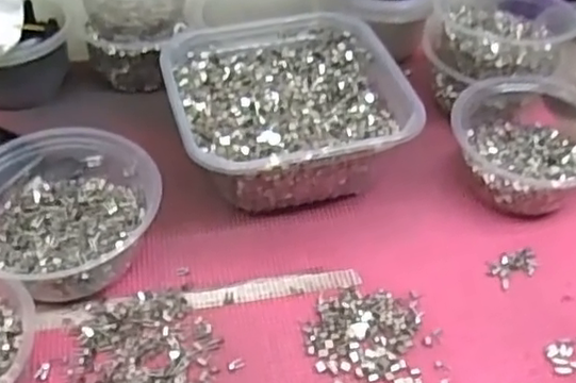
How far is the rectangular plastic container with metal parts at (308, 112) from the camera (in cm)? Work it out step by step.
Edge pixels: (170, 109), (425, 109)
Real size ≈ 20.3 cm
Size in the image = 425 − 170 = 255 px
Focal length ≈ 710 px
Distance = focal length × real size / size in the image = 710 × 20.3 / 255 = 56.5 cm
